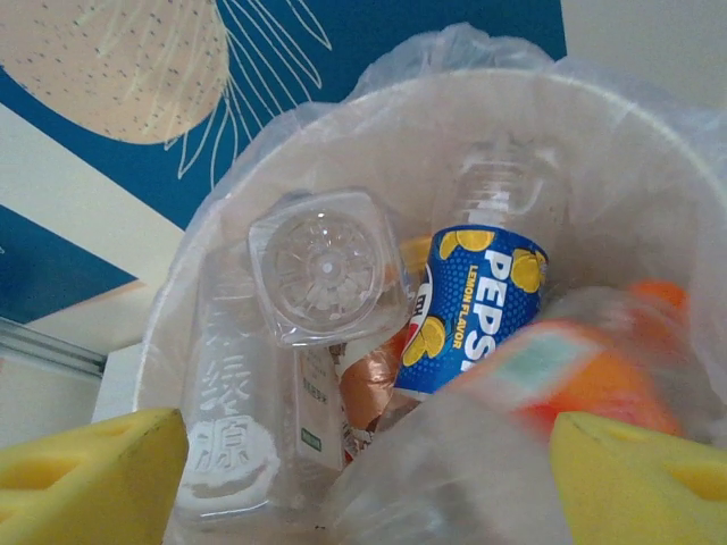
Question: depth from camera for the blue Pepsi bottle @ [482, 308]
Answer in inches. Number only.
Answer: 7

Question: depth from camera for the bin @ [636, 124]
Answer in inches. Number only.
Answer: 7

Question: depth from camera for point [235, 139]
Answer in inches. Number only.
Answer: 16

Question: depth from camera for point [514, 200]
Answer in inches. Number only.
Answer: 9

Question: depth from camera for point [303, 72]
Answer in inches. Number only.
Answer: 14

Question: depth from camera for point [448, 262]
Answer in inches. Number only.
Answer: 8

